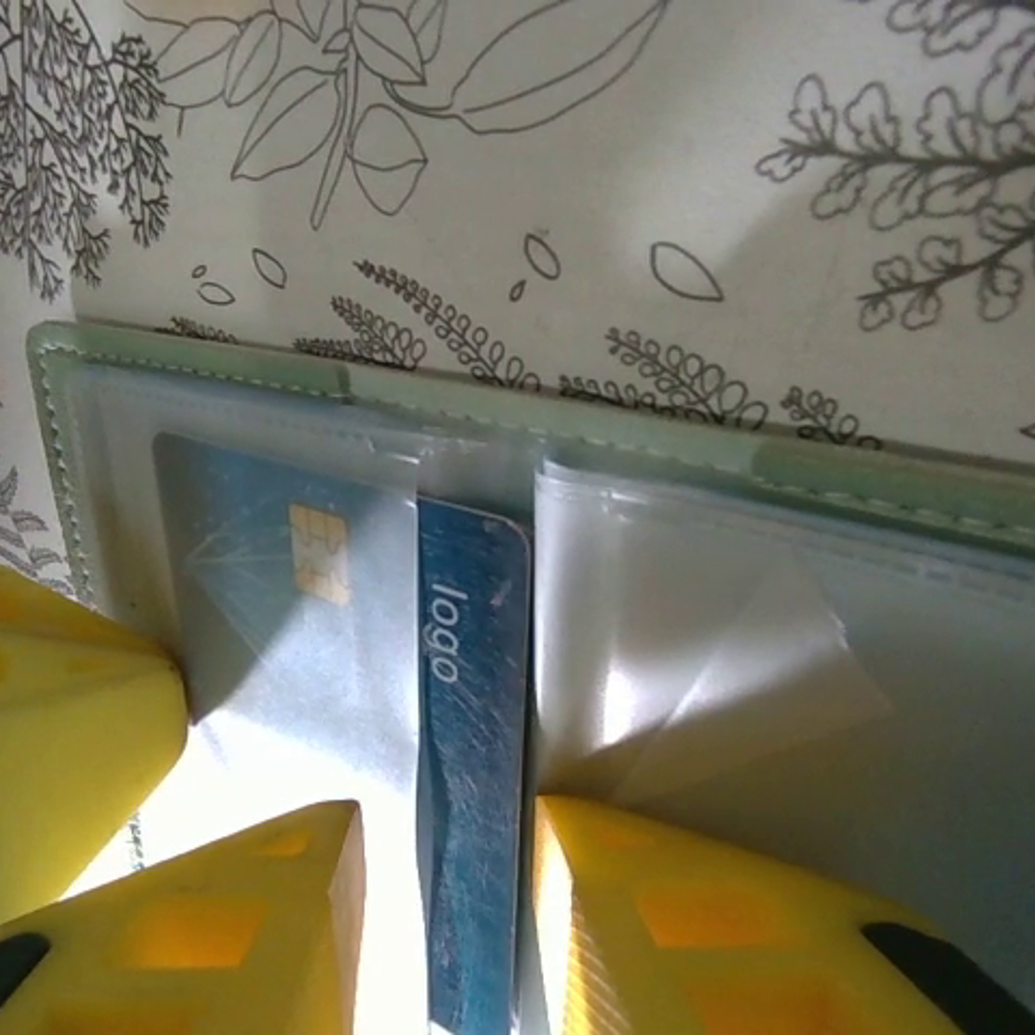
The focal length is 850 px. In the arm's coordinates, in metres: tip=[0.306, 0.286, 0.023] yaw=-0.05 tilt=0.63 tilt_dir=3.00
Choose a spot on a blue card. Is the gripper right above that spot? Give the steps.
Blue card: pixel (466, 710)
Going straight down, the gripper lands at: (480, 806)
Error right in the image ≈ -0.003 m
Error up in the image ≈ 0.012 m
Image right, in the arm's axes = (cos(yaw), sin(yaw)) = (cos(-0.05), sin(-0.05)) = (0.999, -0.050)
Image up, in the arm's axes = (-sin(yaw), cos(yaw)) = (0.050, 0.999)
Move = error right × image right + error up × image up = -0.003 × (0.999, -0.050) + 0.012 × (0.050, 0.999) = (-0.002, 0.012) m
Goal = tip + move = (0.306, 0.286) + (-0.002, 0.012) = (0.304, 0.298) m
Length of the move = √((-0.002)² + 0.012²) = 0.012 m
Lined up (within 0.02 m)? 0.012 < 0.02, so yes
